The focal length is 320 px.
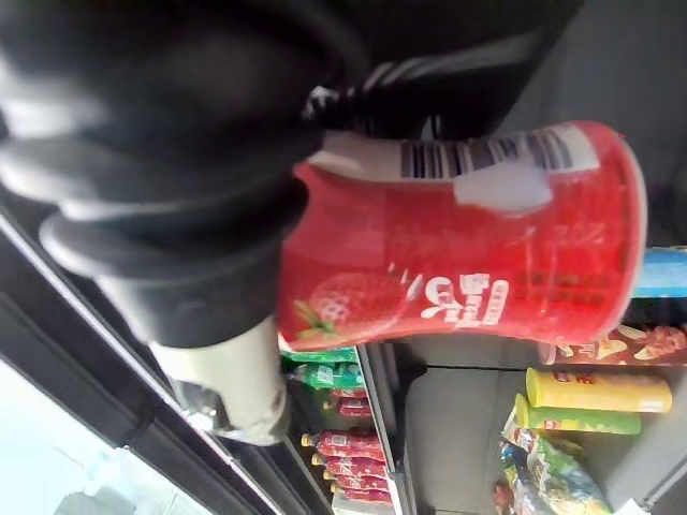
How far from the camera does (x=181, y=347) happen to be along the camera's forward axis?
0.077 metres

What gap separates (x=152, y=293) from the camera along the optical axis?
0.067 metres

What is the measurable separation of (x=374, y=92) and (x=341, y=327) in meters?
0.078

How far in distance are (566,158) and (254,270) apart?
0.257ft

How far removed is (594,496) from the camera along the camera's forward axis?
21.58 inches

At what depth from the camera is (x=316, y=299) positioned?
0.095 meters

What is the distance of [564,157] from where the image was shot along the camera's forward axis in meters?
0.079

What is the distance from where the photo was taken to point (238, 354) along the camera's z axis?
0.265 ft

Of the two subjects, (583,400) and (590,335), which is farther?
(583,400)

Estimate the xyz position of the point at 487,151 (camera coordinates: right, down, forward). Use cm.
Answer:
(4.0, -3.1, 8.5)

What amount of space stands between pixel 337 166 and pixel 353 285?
0.033 meters

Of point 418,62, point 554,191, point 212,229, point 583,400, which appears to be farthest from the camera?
point 583,400

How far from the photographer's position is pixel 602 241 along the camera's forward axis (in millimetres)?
85

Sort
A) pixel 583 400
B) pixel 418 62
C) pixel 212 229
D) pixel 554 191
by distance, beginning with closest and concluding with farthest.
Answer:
pixel 212 229, pixel 554 191, pixel 418 62, pixel 583 400

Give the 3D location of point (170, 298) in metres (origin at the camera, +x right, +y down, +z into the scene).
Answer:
(-0.034, 0.006, 0.067)

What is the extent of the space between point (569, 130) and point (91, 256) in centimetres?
11.0

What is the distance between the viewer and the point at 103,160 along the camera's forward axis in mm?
48

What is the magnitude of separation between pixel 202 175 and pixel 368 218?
5.1 centimetres

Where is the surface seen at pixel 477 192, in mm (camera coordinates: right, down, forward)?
(37, -20, 84)

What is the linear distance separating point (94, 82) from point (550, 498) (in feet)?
2.656

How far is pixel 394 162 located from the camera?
0.087 meters

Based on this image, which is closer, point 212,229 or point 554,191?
point 212,229
